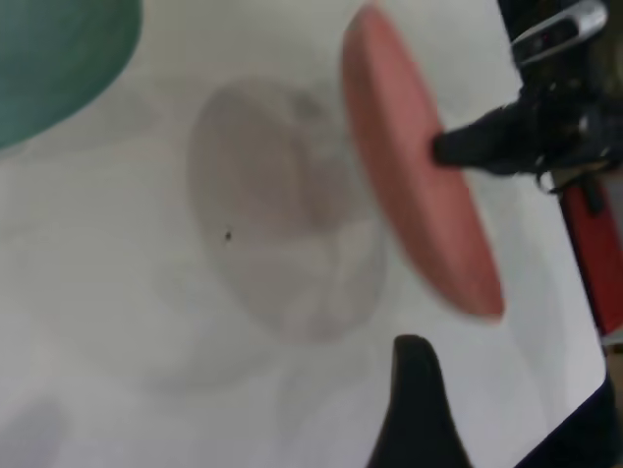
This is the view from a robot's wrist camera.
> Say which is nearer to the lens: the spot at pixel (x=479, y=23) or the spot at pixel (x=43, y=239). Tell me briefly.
The spot at pixel (x=43, y=239).
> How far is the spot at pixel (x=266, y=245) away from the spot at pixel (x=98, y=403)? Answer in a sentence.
It's about 15.4 centimeters.
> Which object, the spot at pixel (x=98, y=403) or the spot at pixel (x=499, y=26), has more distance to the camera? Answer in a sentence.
The spot at pixel (x=499, y=26) lies farther out.
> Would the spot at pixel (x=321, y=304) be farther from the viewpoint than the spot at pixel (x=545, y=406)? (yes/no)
no
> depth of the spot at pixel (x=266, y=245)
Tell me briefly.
42.3 centimeters or so.
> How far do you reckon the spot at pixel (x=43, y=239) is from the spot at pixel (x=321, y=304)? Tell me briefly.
~19.9 centimeters
